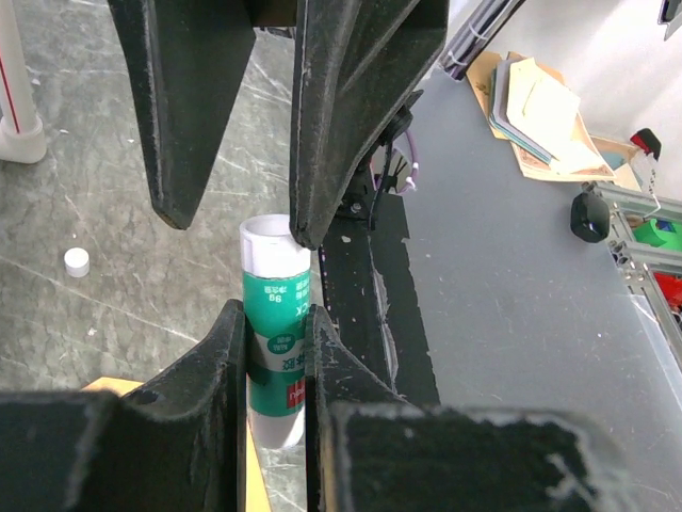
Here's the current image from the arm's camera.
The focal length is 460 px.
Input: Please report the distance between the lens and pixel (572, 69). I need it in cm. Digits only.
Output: 113.6
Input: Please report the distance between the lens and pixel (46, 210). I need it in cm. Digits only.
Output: 41.4
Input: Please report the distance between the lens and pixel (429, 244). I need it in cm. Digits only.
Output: 59.8
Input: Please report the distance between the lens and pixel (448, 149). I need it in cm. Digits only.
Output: 71.6
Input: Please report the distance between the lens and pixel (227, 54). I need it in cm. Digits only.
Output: 13.6
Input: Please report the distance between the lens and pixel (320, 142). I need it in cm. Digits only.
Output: 10.2
